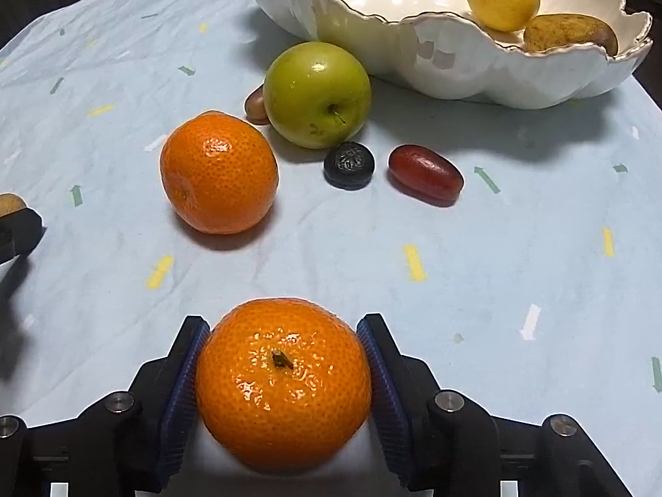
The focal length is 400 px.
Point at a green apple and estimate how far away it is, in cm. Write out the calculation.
Location: (318, 96)
Endpoints: (264, 82), (370, 109)
Size in the image = √((370 − 264)² + (109 − 82)²) = 109 px
Actual size ≈ 4.7 cm
Depth = focal length × actual size / size in the image = 400 × 4.7 / 109 = 17.2 cm
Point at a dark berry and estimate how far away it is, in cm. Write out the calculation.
Location: (348, 165)
Endpoints: (323, 166), (374, 166)
Size in the image = 374 − 323 = 51 px
Actual size ≈ 2.2 cm
Depth = focal length × actual size / size in the image = 400 × 2.2 / 51 = 17.3 cm
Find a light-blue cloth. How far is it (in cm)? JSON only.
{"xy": [536, 292], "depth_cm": 12.8}
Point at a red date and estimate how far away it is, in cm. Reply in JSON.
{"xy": [425, 174], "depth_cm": 15.6}
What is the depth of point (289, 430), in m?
0.080
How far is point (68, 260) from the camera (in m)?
0.153
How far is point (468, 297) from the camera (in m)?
0.131
